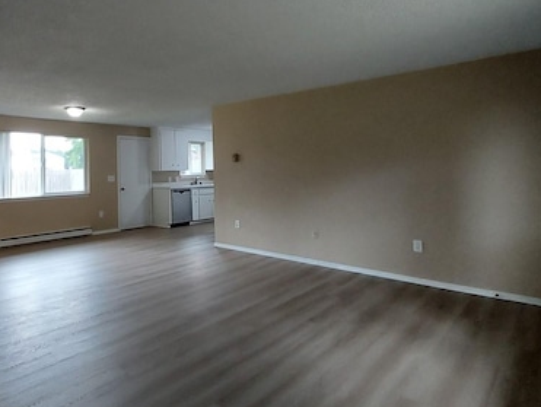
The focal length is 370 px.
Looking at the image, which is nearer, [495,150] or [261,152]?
[495,150]

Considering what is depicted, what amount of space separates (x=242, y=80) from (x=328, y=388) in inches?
126

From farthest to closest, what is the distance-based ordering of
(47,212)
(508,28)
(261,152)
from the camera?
(47,212), (261,152), (508,28)

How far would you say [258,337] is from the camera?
286 centimetres

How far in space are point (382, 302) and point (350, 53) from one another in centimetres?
230

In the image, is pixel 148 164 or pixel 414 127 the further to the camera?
pixel 148 164

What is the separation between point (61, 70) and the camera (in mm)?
3322

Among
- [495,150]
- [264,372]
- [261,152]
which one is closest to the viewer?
[264,372]

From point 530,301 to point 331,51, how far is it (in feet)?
9.26

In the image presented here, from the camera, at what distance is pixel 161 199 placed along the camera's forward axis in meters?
8.28

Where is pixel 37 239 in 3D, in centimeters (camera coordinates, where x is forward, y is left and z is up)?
(625, 426, -65)

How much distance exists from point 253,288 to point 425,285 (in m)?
1.80

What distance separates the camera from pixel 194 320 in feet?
10.2

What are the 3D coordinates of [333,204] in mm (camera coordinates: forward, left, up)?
(4802, -729, 12)

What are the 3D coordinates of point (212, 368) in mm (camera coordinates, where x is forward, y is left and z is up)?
(2380, 388, -1010)

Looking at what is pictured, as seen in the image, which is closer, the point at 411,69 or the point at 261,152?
the point at 411,69

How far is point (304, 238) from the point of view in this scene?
5117mm

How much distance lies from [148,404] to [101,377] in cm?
43

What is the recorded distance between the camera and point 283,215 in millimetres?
5274

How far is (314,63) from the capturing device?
364 centimetres

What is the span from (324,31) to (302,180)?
245 cm

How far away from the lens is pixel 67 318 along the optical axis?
9.97 feet

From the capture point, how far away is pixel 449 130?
3969mm
